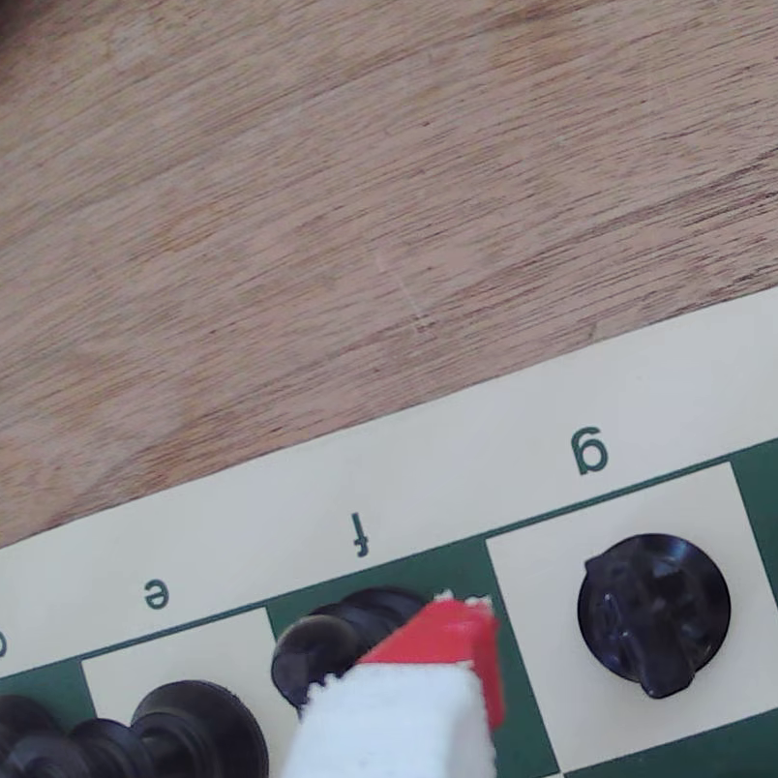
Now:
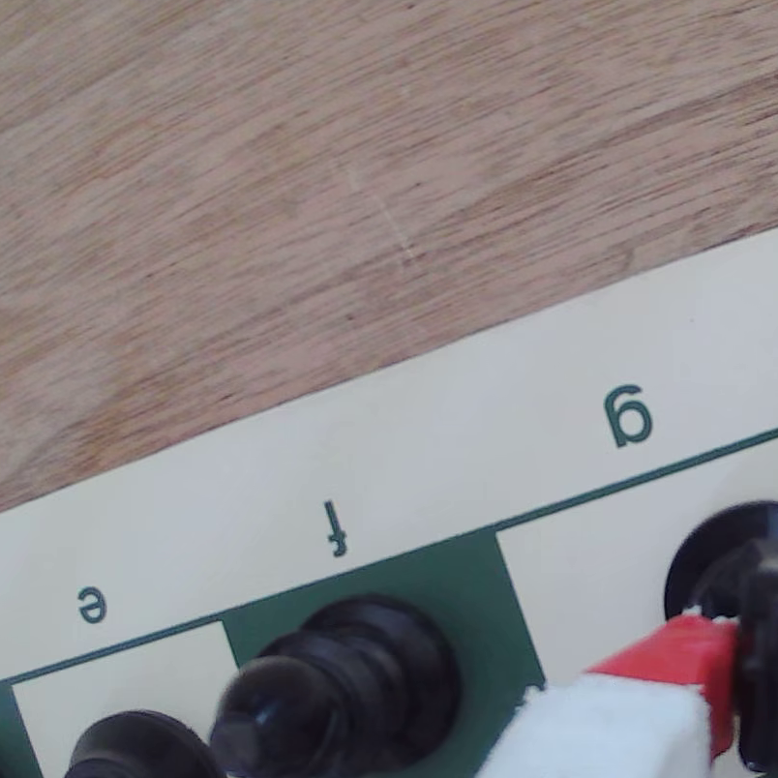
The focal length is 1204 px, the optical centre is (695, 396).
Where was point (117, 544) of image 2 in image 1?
[180, 546]
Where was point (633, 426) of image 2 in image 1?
[592, 458]
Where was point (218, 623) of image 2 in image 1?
[262, 609]
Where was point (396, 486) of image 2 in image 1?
[409, 502]
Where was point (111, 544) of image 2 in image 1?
[175, 546]
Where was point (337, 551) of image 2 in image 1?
[360, 552]
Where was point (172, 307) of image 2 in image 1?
[231, 357]
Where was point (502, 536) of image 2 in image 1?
[490, 542]
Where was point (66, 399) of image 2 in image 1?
[139, 428]
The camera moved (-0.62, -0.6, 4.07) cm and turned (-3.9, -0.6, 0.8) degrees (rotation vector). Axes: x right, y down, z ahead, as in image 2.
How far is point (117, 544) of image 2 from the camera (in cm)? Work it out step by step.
Match in image 1: (180, 546)
Lens distortion: too large to triangulate
Estimated depth ~ 13.7 cm
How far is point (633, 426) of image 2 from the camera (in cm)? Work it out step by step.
Match in image 1: (592, 458)
Lens distortion: small
Corrected for the turn = (592, 458) rotated by (3.9, 0.6, -0.8) degrees = (605, 377)
Disparity in y = 377 - 426 = -49 px
Pixels from centre = 377 - 396 = -19 px
Depth = (focal length * move down - pixels from centre * move ahead) / disparity = (1204 * (-0.6) - (-19) * 4.07) / (-49) = (-722.4 - (-77.33)) / (-49) = -645.07 / (-49) = 13.2 cm
